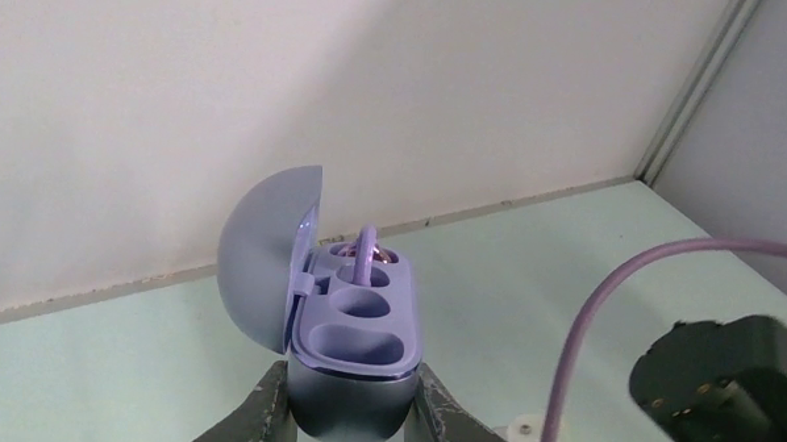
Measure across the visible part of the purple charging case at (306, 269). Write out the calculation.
Actual size ~ 5.8 cm
Endpoints: (254, 187), (403, 421)
Size in pixels = sqrt((403 - 254)**2 + (421 - 187)**2) = 277 px
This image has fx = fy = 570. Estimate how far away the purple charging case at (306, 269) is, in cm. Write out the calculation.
Depth = focal length * actual size / size in pixels = 570 * 5.8 / 277 = 11.9 cm
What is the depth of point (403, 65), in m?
0.581
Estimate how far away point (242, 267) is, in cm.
11.0
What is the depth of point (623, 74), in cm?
74.1
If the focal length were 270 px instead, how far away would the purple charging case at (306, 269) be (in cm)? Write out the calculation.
Depth = focal length * actual size / size in pixels = 270 * 5.8 / 277 = 5.7 cm
